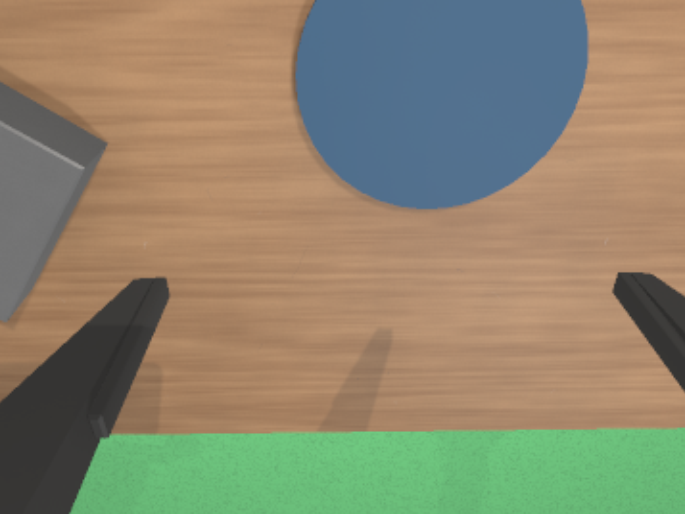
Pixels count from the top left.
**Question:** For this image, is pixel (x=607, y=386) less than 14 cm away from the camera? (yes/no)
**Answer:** no

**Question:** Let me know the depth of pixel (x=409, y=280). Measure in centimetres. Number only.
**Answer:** 22.0

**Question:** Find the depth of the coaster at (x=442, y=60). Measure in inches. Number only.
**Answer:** 6.7

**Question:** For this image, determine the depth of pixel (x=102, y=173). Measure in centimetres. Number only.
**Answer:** 19.1

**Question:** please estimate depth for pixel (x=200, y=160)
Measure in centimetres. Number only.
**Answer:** 19.0

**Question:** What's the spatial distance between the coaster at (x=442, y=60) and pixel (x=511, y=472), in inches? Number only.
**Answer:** 69.2

